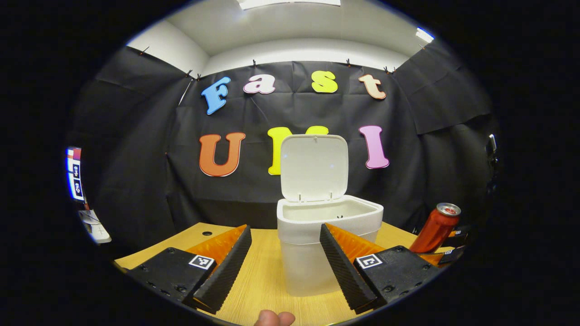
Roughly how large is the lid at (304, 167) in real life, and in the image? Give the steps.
Real size: about 17.8 cm
Opposite edges: (280, 167), (348, 167)
Size in pixels = 348 - 280 = 68 px
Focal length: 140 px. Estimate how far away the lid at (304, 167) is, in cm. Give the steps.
Depth = focal length * real size / size in pixels = 140 * 17.8 / 68 = 36.6 cm
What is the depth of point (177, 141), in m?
0.694
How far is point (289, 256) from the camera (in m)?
0.190
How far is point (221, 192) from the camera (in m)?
0.688
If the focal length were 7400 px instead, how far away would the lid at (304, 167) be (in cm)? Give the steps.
Depth = focal length * real size / size in pixels = 7400 * 17.8 / 68 = 1937.1 cm
